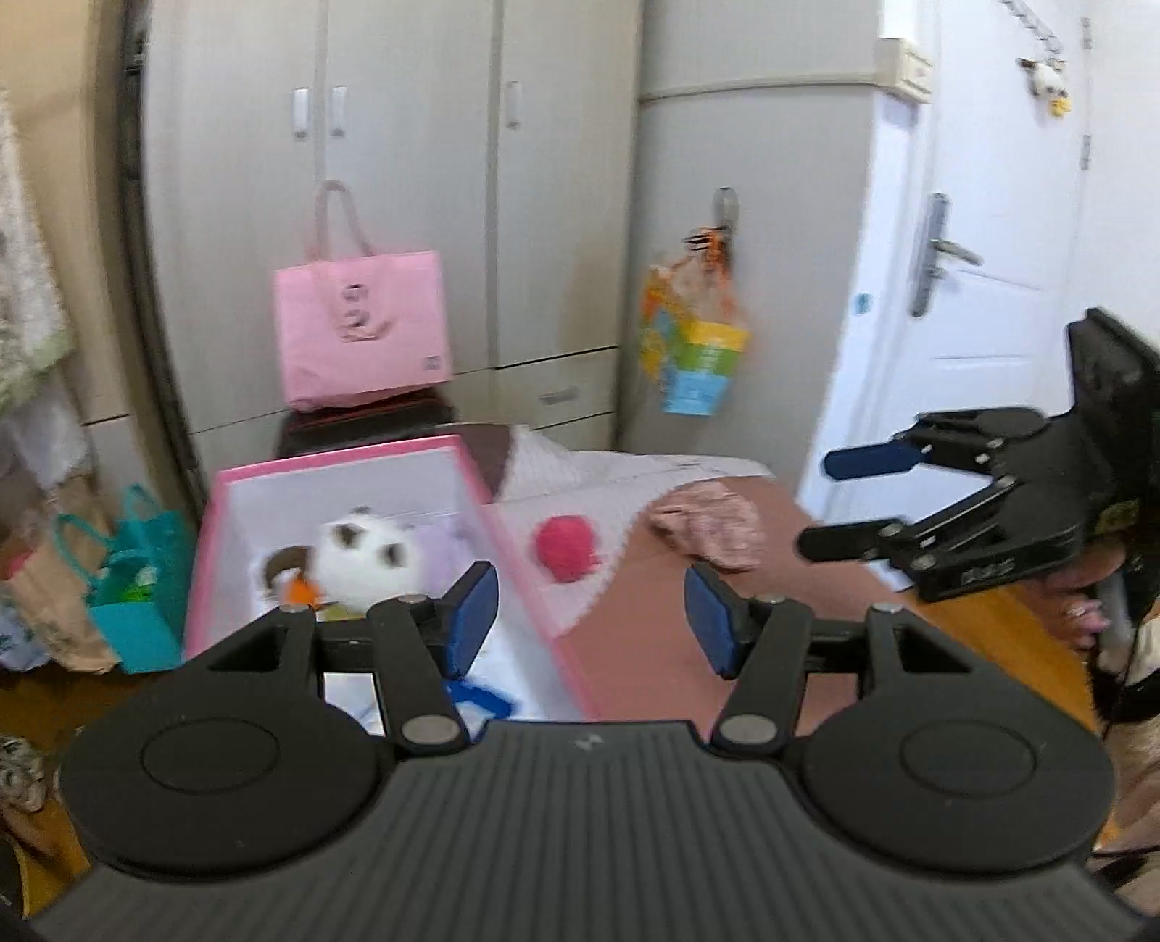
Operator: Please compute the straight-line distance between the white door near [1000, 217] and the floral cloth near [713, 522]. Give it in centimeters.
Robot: 92.4 cm.
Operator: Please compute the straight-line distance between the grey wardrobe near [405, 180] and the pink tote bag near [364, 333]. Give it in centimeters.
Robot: 31.3 cm.
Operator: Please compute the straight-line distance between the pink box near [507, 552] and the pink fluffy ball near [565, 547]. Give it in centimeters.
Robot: 12.1 cm.
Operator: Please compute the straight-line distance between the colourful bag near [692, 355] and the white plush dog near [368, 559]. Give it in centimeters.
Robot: 71.9 cm.
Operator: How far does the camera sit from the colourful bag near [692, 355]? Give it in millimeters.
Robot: 927 mm.
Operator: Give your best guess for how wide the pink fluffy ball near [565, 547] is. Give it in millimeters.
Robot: 54 mm.
